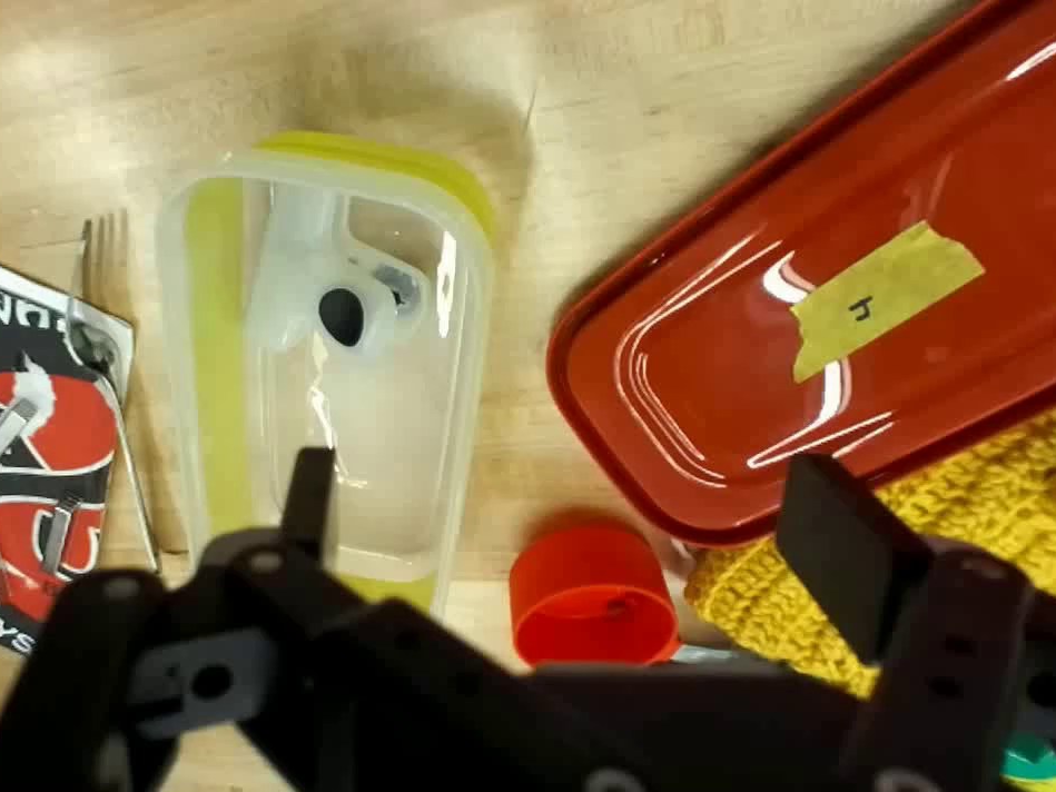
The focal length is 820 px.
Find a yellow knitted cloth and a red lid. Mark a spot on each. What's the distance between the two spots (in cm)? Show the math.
Yellow knitted cloth: at (1022, 496), depth ≈ 27.6 cm
Red lid: at (973, 146), depth ≈ 24.5 cm
Offset in the image plane ≈ 11.5 cm
Depth offset = 27.6 − 24.5 = 3.1 cm
Straight-line distance = √(offset in the image plane² + depth offset²) = √(11.5² + 3.1²) = 11.9 cm
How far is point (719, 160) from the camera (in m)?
0.28
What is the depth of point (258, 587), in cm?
10.9
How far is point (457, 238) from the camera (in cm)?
26.0
